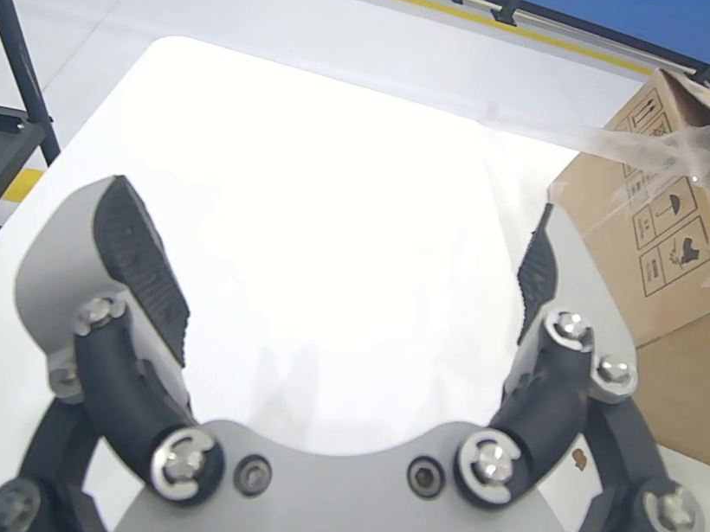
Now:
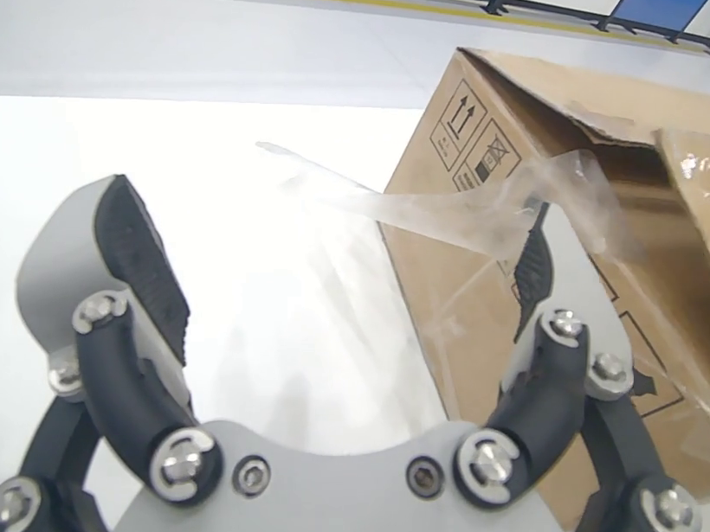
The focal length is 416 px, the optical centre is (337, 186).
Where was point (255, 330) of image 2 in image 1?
[444, 285]
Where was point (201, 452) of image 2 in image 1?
on the gripper
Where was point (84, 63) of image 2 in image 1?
[293, 49]
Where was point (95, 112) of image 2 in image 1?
[350, 93]
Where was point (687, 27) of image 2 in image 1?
out of view
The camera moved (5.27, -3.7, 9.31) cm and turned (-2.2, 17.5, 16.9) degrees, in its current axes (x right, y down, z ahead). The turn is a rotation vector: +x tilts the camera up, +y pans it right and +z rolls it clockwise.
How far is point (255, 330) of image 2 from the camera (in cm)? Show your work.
Same point in image 1: (444, 285)
Lens distortion: small
With the camera's turn undone = (444, 285) rotated by (2.2, -17.5, -16.9) degrees = (337, 249)
Parallax in x = 337 - 255 = 82 px
Pixels from centre = 337 - 337 = 0 px
Depth = (focal length * move right - pixels from centre * move ahead) / parallax = (416 * 5.27 - 0 * 9.31) / 82 = (2192.32 - 0) / 82 = 2192.32 / 82 = 26.7 cm
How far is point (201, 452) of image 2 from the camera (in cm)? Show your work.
Same point in image 1: it moves with the camera, so can't triangulate
Depth by eye ≈ 5.8 cm
